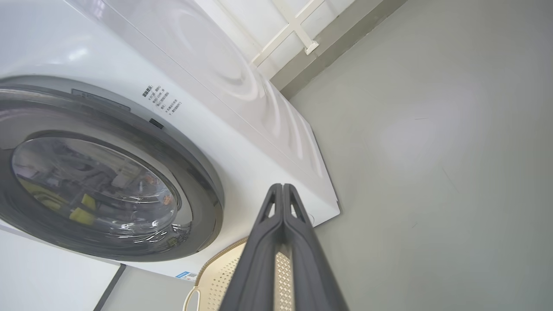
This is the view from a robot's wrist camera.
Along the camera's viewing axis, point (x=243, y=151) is 355 millimetres out.
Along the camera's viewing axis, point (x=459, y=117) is 450 millimetres out.
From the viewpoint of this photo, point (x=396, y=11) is 869 millimetres away.
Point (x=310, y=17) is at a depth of 1001 millimetres.
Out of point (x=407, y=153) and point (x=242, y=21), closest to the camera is point (x=407, y=153).
